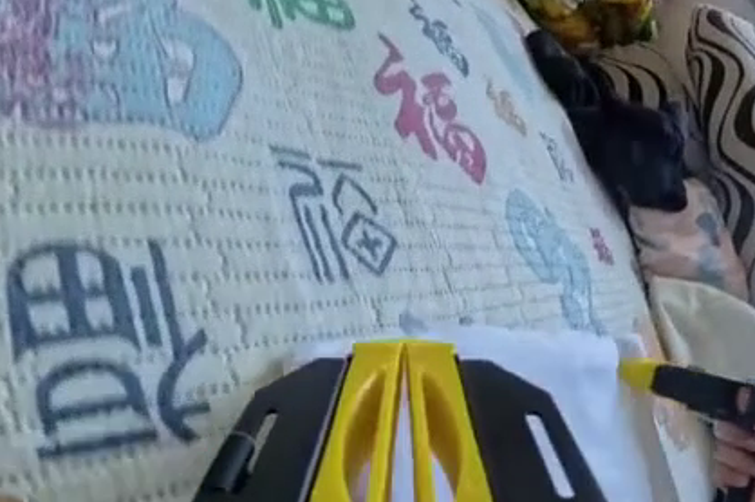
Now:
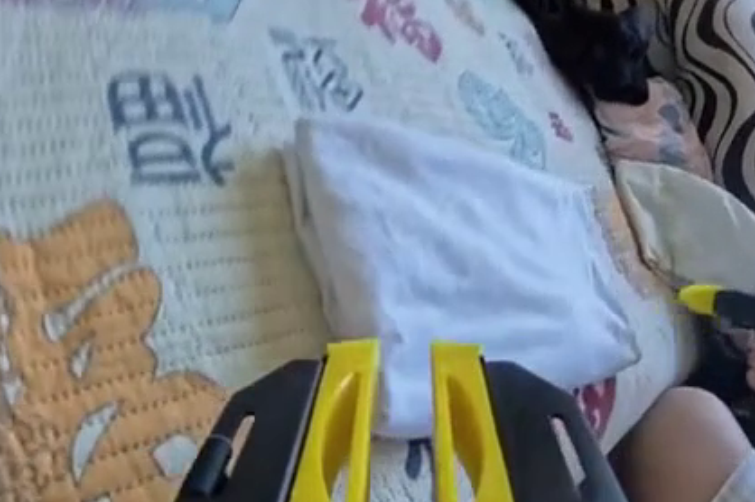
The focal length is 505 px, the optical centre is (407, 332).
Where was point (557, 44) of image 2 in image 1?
[593, 141]
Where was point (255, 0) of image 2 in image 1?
[256, 99]
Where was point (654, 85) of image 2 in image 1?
[691, 189]
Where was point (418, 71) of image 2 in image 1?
[461, 198]
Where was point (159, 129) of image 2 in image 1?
[92, 349]
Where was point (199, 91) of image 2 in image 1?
[157, 271]
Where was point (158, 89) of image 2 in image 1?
[90, 272]
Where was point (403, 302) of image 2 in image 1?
out of view
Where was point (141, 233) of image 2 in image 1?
out of view
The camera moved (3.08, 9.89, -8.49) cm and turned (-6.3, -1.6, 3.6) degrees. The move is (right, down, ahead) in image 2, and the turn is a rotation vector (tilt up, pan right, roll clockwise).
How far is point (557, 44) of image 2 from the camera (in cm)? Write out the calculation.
Same point in image 1: (593, 141)
Lens distortion: too large to triangulate
Estimated depth ≈ 75.4 cm
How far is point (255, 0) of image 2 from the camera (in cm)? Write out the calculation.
Same point in image 1: (256, 99)
Lens distortion: too large to triangulate
Estimated depth ≈ 30.5 cm
